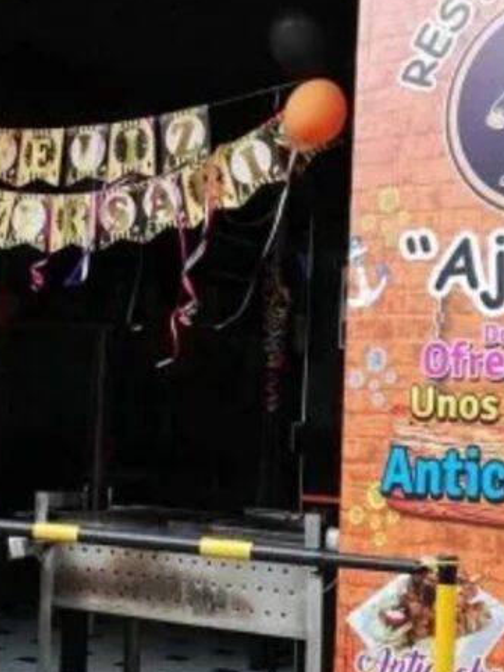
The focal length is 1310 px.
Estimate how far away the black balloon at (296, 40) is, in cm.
456.2
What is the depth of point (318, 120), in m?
4.535
